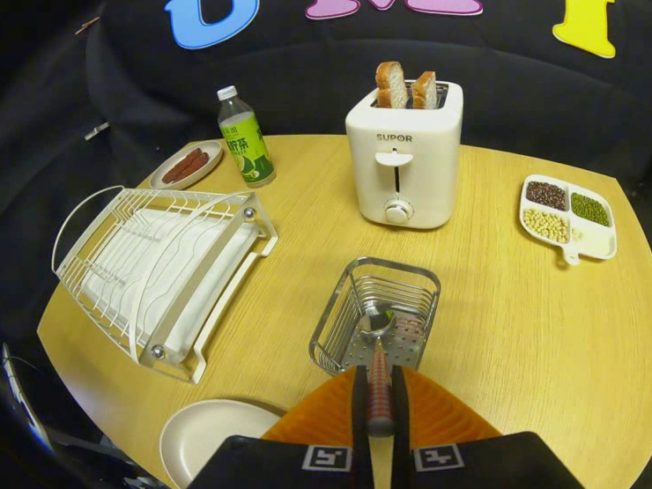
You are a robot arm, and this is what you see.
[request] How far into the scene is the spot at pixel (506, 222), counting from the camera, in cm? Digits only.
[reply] 31.3
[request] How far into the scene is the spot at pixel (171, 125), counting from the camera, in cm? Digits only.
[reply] 79.3
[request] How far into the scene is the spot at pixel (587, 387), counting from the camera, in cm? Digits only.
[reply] 15.0
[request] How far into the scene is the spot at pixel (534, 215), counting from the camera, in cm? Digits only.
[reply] 29.2
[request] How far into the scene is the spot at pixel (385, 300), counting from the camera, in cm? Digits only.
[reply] 25.5
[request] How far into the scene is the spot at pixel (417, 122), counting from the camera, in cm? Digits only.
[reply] 24.3
